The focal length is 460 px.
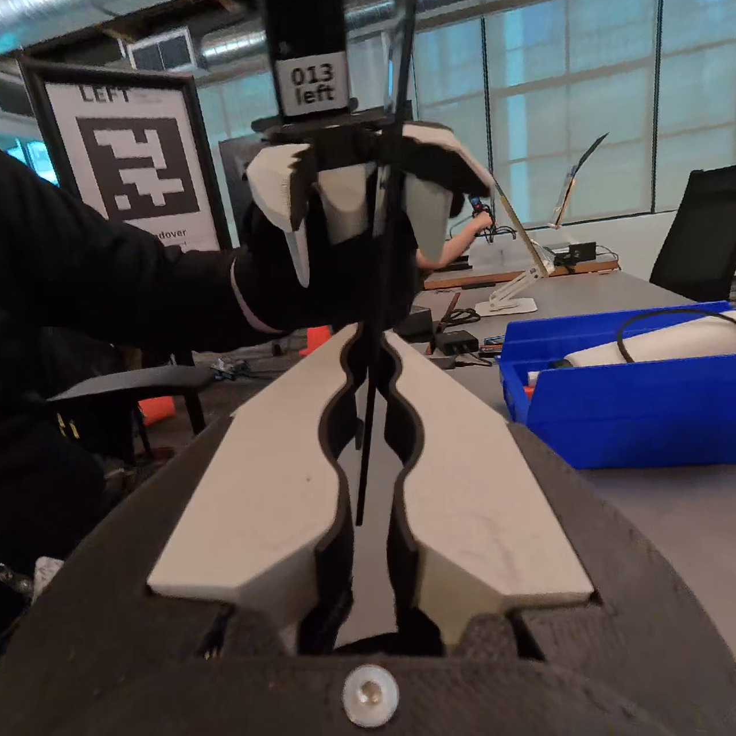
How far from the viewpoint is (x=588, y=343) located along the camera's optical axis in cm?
56.6

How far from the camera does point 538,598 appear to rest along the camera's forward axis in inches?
2.47

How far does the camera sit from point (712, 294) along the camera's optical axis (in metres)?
1.334

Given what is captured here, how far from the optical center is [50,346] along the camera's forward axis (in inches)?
33.14

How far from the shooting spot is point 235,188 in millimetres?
4051

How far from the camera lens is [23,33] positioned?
11.800 ft

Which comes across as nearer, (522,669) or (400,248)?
(522,669)

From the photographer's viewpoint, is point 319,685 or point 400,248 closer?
point 319,685

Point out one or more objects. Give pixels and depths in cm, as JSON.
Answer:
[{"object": "blue bin", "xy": [712, 400], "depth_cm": 37.1}, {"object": "strip", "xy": [365, 454], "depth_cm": 18.9}]

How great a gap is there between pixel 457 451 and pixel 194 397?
0.856m

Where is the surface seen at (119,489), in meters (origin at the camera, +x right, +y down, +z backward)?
(-0.266, 0.130, -0.493)

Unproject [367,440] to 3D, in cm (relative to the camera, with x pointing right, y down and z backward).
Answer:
(0.0, 2.8, -17.8)

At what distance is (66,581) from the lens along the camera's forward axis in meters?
0.064

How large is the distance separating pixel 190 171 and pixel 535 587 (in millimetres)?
897

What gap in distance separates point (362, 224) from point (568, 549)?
22.8 centimetres

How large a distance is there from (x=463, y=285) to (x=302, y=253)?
1747 mm

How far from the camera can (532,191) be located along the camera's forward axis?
484.5 centimetres
